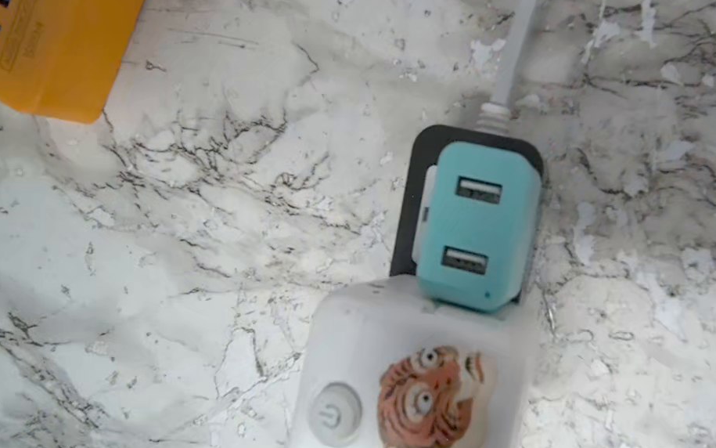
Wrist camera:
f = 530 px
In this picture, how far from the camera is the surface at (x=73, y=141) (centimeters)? around 28.8 cm
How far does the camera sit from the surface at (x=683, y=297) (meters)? around 0.183 m
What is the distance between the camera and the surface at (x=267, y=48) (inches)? around 9.8 in
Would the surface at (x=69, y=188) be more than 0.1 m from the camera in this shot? yep
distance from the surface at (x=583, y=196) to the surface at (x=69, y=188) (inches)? around 9.6 in
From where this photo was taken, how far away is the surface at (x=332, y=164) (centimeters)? around 23.7 cm
